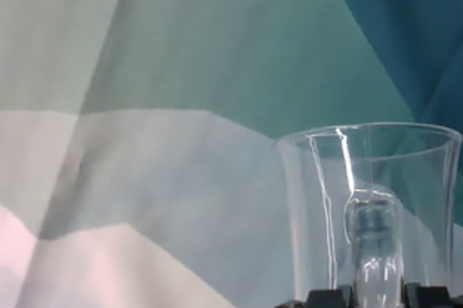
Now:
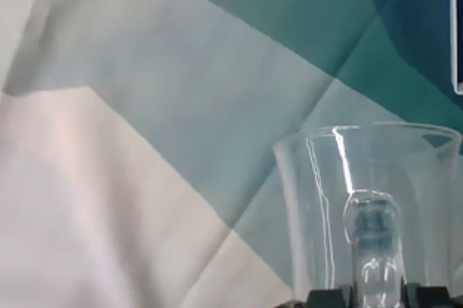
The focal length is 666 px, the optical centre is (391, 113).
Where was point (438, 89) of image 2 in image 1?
out of view
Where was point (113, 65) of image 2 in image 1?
[151, 199]
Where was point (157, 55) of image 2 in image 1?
[195, 185]
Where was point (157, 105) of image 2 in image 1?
[197, 233]
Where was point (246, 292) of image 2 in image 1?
out of view
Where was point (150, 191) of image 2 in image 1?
out of view
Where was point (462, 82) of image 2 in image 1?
out of view
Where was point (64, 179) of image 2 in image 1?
out of view
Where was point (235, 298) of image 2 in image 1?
out of view
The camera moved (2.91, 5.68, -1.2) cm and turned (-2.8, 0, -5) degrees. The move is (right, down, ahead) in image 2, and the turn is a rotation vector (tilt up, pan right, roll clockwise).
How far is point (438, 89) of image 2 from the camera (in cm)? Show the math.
Match in image 1: out of view, so can't triangulate
Depth ≈ 53.1 cm
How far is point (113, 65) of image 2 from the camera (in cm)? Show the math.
Match in image 1: (151, 199)
Lens distortion: small
Corrected for the turn = (151, 199) rotated by (2.8, 0, 5) degrees = (147, 145)
Disparity in y = 145 - 65 = 80 px
Pixels from centre = 145 - 113 = 32 px
Depth = (focal length × move down - pixels from centre × move ahead) / disparity = (666 × 5.68 - 32 × (-1.2)) / 80 = (3782.88 - (-38.4)) / 80 = 3821.28 / 80 = 47.8 cm
